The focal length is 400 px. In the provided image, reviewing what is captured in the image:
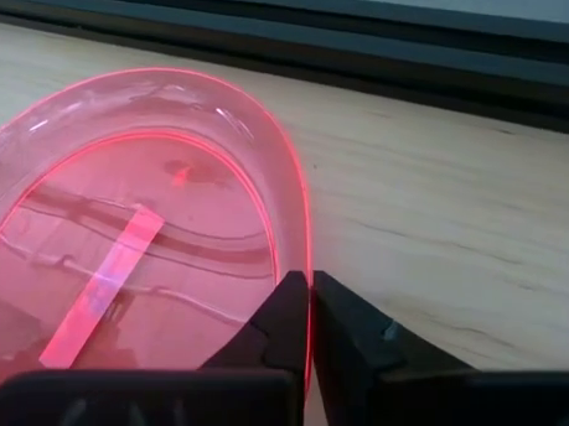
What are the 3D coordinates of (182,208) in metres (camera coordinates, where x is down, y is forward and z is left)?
(-0.001, 0.138, 0.035)

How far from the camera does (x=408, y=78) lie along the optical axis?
0.13 metres

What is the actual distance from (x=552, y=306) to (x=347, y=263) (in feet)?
0.17

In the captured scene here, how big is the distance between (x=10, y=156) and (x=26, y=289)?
0.06 metres

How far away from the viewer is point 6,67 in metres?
0.18

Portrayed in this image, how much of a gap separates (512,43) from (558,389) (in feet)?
0.35

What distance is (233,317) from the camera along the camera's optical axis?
12.2cm

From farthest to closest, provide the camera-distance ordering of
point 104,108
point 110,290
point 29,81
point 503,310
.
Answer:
point 29,81
point 104,108
point 110,290
point 503,310

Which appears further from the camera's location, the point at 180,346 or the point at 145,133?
the point at 145,133

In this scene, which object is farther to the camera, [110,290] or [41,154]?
[41,154]

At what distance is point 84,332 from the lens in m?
0.13

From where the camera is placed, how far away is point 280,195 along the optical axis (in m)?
0.13

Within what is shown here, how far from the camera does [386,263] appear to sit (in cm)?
11.7

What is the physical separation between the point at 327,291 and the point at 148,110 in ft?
0.34

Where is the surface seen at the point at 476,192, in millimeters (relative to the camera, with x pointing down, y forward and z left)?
(-6, 117, -55)

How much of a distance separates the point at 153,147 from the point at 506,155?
4.61 inches

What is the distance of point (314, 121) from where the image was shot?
0.449 ft

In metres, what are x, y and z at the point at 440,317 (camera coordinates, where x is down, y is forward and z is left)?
(0.028, 0.109, -0.041)

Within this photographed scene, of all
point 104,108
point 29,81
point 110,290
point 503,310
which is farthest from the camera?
point 29,81

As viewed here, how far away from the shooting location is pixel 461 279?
0.11m

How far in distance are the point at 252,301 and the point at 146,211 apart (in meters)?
0.05

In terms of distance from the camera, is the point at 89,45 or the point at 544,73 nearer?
the point at 544,73

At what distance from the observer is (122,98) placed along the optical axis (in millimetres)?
155
